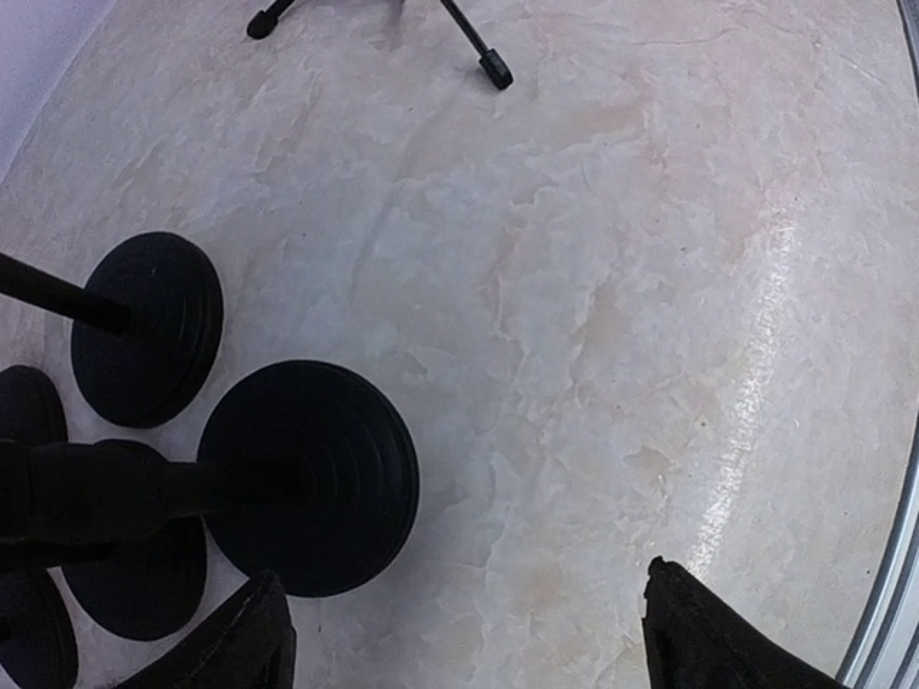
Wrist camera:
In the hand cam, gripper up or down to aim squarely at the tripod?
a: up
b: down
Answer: a
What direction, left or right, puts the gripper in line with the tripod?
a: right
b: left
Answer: b
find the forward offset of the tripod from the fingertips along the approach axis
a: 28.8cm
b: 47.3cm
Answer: a
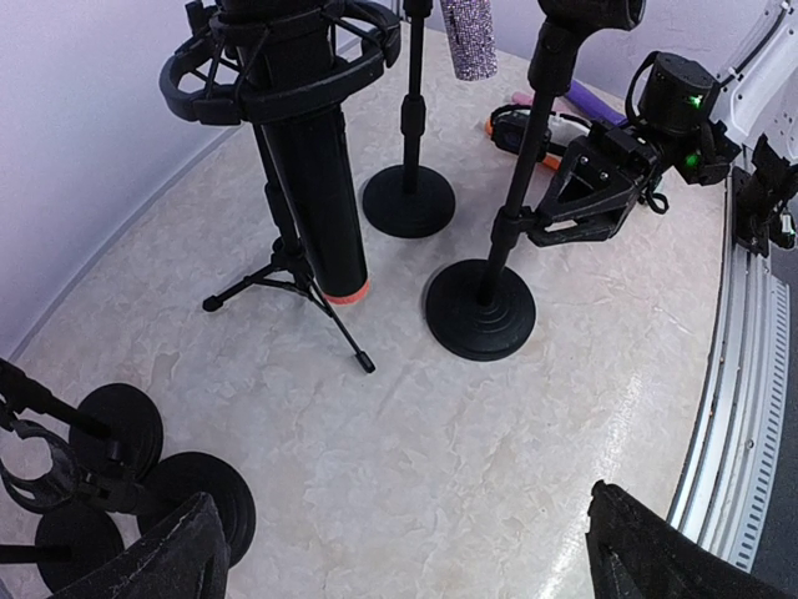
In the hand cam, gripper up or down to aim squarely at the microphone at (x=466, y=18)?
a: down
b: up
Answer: b
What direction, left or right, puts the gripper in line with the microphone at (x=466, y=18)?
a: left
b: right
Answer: b
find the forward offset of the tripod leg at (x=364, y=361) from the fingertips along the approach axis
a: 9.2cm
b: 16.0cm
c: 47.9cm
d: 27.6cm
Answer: d
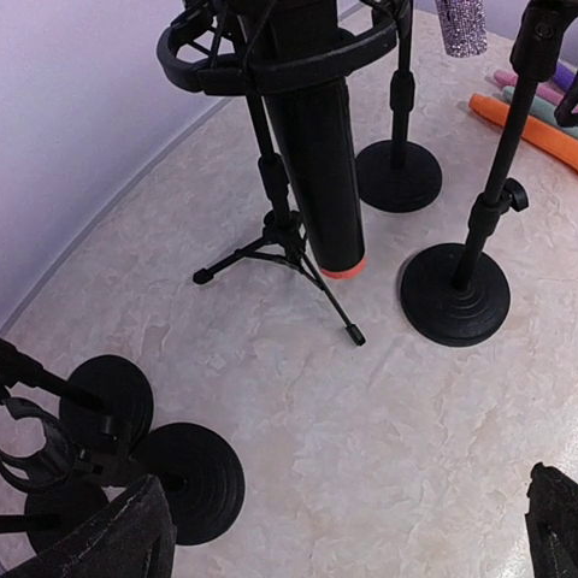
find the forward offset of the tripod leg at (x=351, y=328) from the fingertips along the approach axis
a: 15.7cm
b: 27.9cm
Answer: b
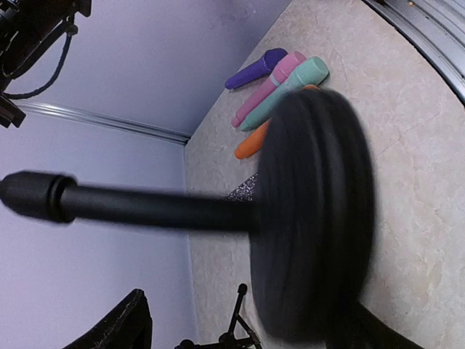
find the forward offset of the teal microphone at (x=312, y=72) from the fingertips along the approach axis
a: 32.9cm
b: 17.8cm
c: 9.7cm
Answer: a
